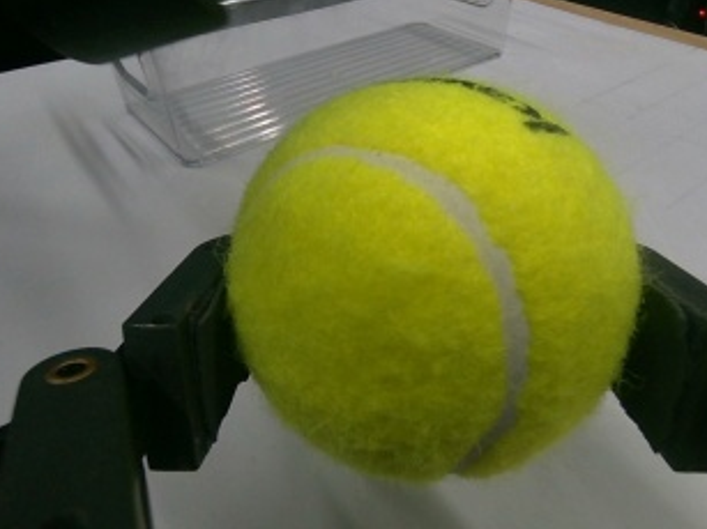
check: width of the tennis ball < 4 cm? Yes or no? Answer: No.
